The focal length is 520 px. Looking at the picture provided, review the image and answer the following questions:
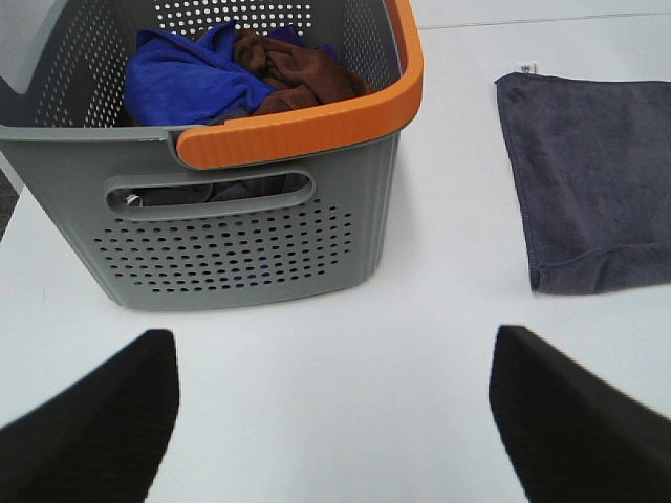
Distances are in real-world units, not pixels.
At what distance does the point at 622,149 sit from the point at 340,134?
391 millimetres

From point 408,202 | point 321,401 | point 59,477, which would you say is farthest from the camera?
point 408,202

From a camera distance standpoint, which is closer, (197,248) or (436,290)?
(197,248)

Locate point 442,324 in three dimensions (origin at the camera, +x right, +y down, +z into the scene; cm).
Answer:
(8.6, 7.5, 40.7)

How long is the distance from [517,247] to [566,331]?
3.33 inches

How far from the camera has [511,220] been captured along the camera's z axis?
47.7cm

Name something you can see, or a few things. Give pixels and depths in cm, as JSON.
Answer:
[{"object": "towel", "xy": [598, 178], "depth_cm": 50.9}, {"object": "brown cloth", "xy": [305, 68], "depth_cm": 46.6}, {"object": "blue cloth", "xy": [190, 73], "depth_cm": 46.6}]

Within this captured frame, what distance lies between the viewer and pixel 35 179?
0.967ft

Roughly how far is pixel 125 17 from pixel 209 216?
1.173 feet

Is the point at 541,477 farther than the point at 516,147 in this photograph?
No

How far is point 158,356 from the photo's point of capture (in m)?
0.106

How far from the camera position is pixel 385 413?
0.363m

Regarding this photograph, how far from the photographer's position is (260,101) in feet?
1.514

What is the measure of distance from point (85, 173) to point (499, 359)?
0.251 meters

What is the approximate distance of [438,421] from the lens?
14.09 inches

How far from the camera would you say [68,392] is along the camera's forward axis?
0.289 ft

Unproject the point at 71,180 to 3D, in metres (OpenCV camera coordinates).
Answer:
(-0.147, -0.027, 0.293)

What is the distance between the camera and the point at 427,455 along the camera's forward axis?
1.127 ft
